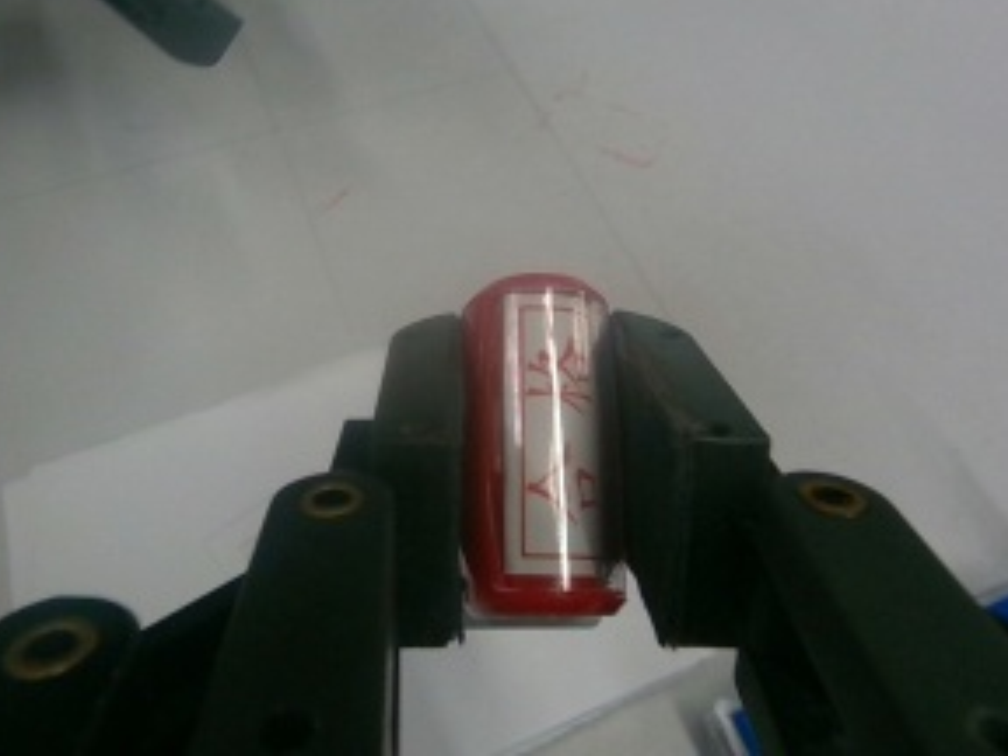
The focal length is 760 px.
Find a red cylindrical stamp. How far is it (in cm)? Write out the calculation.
Pixel: (537, 463)
Edges: (528, 274), (546, 617)
Apparent size = sqrt((546 - 528)^2 + (617 - 274)^2) = 343 px
Real size: about 4.4 cm
Depth = focal length * real size / apparent size = 760 * 4.4 / 343 = 9.7 cm
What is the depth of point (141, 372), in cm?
21.9
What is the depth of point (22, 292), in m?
0.233
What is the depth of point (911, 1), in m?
0.315
